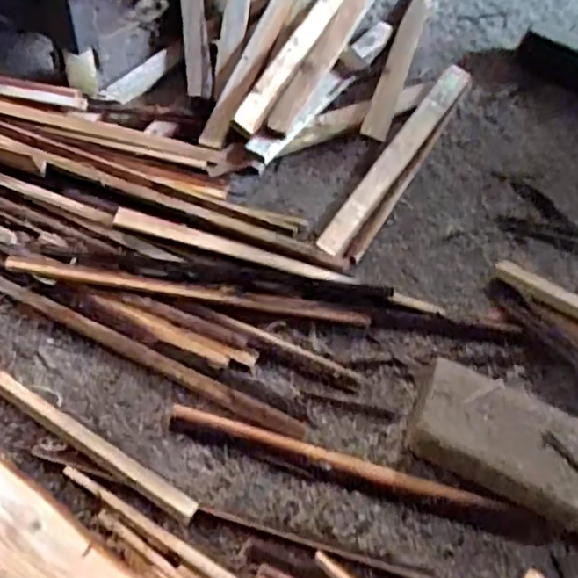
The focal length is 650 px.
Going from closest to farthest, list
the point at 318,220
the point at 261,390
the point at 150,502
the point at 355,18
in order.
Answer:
the point at 150,502
the point at 261,390
the point at 318,220
the point at 355,18

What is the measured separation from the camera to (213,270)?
35.06 inches

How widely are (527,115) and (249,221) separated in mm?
558

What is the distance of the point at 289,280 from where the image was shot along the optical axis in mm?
898

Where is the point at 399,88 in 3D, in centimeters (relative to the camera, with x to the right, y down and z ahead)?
(19.3, -35.2, 113.5)

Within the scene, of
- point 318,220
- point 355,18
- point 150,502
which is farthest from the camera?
point 355,18

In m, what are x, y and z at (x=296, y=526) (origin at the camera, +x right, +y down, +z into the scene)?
(0.009, 0.282, 0.776)

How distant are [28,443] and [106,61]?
0.628 meters

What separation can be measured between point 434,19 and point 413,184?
1.225 ft

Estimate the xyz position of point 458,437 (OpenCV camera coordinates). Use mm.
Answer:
(206, 180, 790)

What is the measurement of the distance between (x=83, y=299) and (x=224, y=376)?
214mm

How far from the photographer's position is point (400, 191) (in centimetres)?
103.1

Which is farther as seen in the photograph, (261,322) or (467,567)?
(261,322)

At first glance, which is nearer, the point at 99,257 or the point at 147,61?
the point at 99,257

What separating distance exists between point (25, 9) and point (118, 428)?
0.608 meters

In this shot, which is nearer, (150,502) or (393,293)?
(150,502)

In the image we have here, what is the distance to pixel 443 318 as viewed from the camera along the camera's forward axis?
91.3cm

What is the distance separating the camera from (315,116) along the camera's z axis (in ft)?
3.445

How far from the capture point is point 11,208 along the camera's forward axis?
2.978 ft

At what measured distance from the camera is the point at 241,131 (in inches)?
37.77

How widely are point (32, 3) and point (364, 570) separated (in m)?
0.863

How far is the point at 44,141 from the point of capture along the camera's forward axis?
919 mm

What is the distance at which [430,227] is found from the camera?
1029 millimetres
